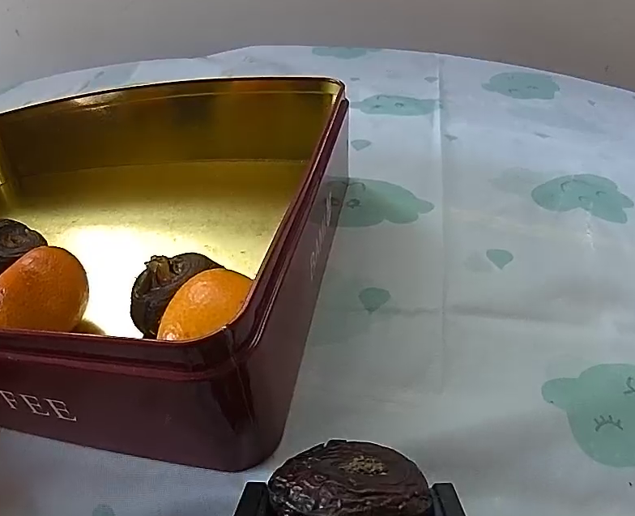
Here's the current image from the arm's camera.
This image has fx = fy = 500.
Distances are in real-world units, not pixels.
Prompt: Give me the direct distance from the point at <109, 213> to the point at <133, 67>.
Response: About 302 mm apart.

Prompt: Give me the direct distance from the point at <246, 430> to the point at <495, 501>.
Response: About 69 mm apart.

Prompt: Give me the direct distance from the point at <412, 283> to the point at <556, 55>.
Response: About 467 mm apart.

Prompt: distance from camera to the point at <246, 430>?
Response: It's 116 mm away.

